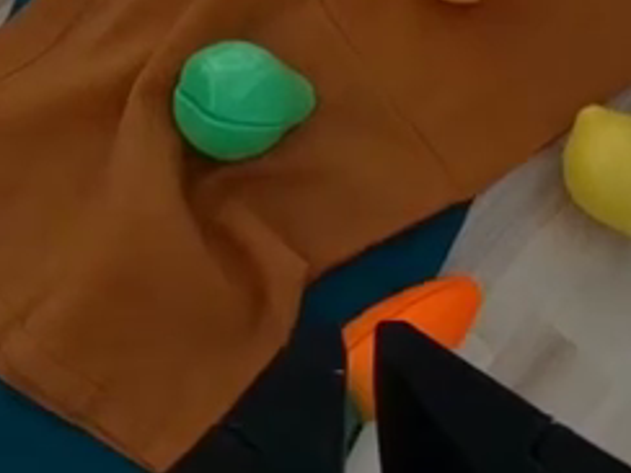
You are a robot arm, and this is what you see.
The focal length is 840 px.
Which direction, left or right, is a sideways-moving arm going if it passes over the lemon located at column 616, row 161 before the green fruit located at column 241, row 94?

Left.

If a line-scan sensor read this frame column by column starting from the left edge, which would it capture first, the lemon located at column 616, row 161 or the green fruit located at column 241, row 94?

The green fruit.

